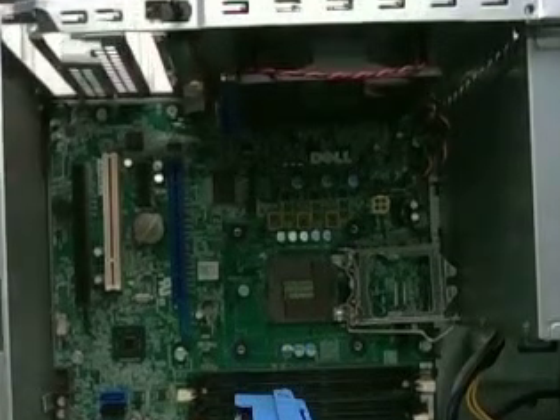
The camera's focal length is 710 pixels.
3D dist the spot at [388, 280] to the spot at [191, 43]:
0.204 m
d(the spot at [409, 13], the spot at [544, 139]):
0.083 m
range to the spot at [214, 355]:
0.440 m
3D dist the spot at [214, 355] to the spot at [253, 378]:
0.029 m
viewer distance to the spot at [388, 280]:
0.449 m
